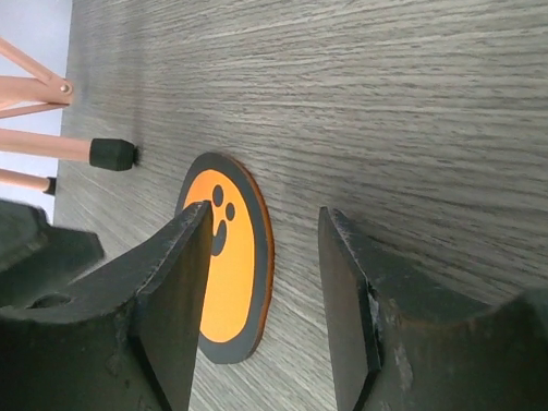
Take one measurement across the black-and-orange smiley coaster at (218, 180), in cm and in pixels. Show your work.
Actual span ≈ 8.7 cm
Opposite edges: (212, 153), (247, 357)
Apparent span = sqrt((247 - 212)^2 + (357 - 153)^2) = 207 px
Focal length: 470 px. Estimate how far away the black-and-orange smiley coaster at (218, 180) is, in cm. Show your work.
Depth = focal length * actual span / apparent span = 470 * 8.7 / 207 = 19.8 cm
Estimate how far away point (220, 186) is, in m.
0.20
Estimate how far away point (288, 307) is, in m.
0.17
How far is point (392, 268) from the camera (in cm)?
9.2
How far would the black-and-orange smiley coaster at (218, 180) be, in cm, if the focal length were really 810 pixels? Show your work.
Depth = focal length * actual span / apparent span = 810 * 8.7 / 207 = 34.0 cm
